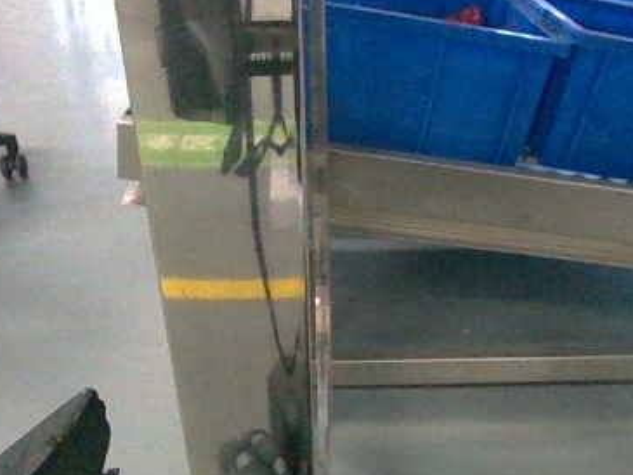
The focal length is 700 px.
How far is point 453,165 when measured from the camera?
818 mm

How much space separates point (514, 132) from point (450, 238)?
0.495 feet

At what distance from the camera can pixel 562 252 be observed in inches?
34.46

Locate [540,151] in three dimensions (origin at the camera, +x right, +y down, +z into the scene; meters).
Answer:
(0.284, -0.109, 0.882)

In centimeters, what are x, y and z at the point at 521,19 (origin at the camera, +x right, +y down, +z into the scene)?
(27.6, -29.5, 94.2)

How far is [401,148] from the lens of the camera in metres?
0.86

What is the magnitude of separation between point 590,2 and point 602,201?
1.367ft

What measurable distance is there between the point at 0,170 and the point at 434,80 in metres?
1.14

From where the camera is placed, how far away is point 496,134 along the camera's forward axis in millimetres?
850

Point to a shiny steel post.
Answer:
(234, 349)

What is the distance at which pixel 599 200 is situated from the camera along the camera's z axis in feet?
2.75

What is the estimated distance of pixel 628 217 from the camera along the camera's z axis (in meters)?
0.85

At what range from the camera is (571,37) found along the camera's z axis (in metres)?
0.80

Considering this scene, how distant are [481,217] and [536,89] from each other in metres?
0.17

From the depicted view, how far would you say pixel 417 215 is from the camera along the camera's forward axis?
849mm
